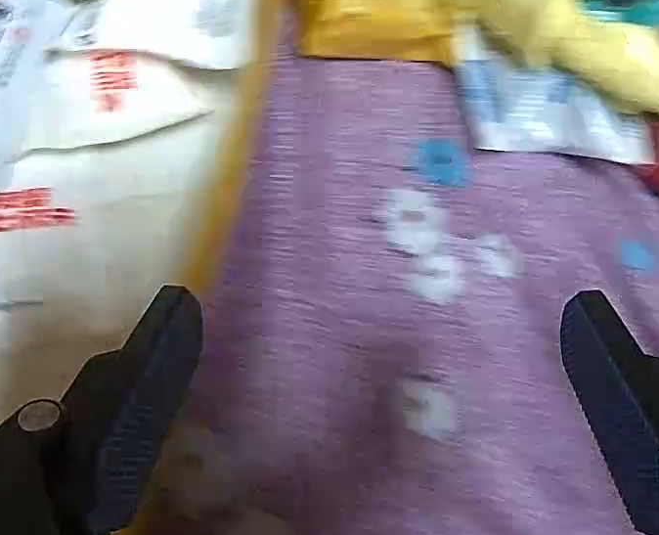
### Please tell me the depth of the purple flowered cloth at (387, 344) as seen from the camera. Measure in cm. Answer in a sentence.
Measured from the camera, the purple flowered cloth at (387, 344) is 19.7cm away.

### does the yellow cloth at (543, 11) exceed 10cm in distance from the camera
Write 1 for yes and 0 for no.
1

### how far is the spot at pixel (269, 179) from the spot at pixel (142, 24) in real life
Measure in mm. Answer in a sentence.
A straight line from the spot at pixel (142, 24) to the spot at pixel (269, 179) would be 78mm long.

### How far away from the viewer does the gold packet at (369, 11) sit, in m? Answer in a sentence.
From the viewpoint of this photo, the gold packet at (369, 11) is 0.223m away.

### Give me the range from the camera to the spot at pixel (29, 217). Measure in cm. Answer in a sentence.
The camera sees the spot at pixel (29, 217) at a depth of 17.6cm.

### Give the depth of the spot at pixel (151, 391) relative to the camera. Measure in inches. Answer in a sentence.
In this image, the depth of the spot at pixel (151, 391) is roughly 3.6in.

